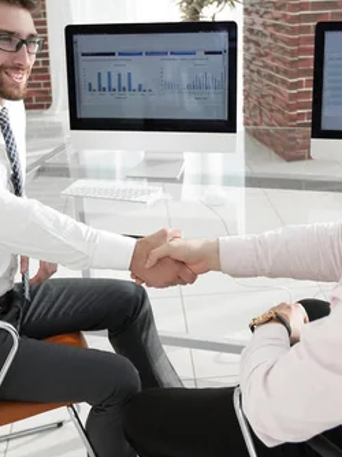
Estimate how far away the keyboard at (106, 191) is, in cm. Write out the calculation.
Edge pixels: (68, 186), (163, 194)
Real size ≈ 32.0 cm
Size in pixels = √((163 - 68)² + (194 - 186)²) = 95 px
Focal length ≈ 670 px
Distance = focal length · real size / size in pixels = 670 · 32.0 / 95 = 225.7 cm
